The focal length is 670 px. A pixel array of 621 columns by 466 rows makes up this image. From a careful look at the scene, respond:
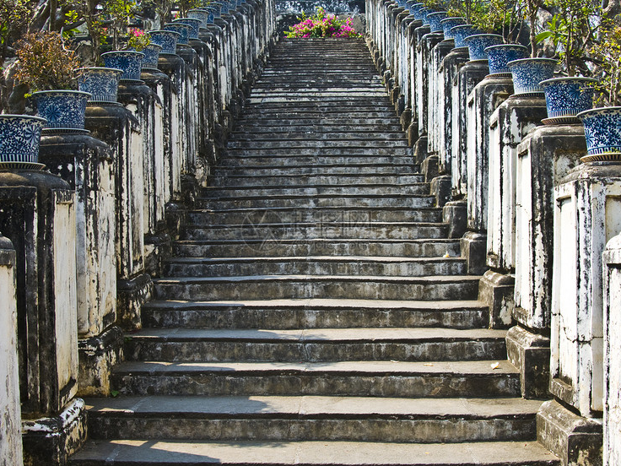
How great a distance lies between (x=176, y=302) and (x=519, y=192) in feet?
9.89

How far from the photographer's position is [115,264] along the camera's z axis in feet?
16.9

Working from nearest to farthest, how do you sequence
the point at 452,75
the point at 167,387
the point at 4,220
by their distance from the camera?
the point at 4,220 < the point at 167,387 < the point at 452,75

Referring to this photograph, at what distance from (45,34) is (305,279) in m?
3.10

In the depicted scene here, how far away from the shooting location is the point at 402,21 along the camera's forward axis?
11.1m

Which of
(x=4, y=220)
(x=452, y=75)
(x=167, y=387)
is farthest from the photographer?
(x=452, y=75)

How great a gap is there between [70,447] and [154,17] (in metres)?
13.0

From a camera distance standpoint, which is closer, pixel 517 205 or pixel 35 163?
pixel 35 163

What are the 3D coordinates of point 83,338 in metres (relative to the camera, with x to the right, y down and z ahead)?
(-1.60, 0.74, 4.68)

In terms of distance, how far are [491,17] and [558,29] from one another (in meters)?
3.61

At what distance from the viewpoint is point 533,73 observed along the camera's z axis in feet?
16.5

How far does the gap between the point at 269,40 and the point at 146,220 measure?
10907 millimetres

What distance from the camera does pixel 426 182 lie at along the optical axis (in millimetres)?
7767

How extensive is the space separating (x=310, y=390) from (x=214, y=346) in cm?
87

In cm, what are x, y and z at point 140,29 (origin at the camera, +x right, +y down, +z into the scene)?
(-355, -424, 1387)

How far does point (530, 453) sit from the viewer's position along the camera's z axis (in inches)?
162

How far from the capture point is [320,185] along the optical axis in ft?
25.8

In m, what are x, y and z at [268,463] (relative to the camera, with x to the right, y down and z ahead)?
(-0.25, 1.39, 4.01)

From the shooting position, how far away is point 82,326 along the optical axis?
466 cm

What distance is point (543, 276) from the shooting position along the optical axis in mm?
4521

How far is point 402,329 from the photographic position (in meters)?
5.37

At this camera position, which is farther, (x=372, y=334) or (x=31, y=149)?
(x=372, y=334)

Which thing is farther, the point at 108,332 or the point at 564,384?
the point at 108,332
